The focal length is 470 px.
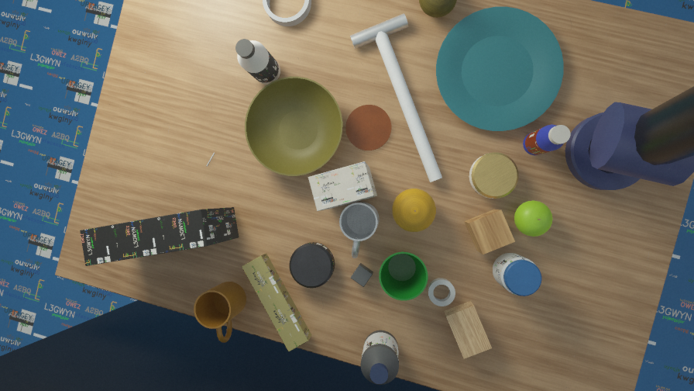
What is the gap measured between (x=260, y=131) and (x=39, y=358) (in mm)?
628

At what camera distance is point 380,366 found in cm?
77.8

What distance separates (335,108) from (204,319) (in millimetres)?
461

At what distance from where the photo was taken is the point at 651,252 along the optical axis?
0.876 m

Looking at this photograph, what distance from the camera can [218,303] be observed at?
0.949m

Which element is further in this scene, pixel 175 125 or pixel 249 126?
pixel 175 125

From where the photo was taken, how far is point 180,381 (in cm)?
99.3

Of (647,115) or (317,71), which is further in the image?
(317,71)

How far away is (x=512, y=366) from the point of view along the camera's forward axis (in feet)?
2.948

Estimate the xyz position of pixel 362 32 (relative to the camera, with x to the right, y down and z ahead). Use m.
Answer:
(0.030, -0.309, 0.902)

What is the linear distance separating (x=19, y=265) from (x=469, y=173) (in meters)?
1.806

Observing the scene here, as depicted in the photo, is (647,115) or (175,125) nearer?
(647,115)

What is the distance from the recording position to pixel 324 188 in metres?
0.770

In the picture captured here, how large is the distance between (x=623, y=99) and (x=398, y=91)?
0.418 metres

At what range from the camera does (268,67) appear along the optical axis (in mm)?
865

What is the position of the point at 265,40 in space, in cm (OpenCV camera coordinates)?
(-16.3, -30.8, 94.6)

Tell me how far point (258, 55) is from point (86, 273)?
0.580 m

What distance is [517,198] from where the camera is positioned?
35.38 inches

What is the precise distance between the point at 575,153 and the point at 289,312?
601mm

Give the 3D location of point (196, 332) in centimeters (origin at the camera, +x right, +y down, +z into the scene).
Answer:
(-40.6, 36.8, 127.5)

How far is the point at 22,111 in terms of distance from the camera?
1844 millimetres
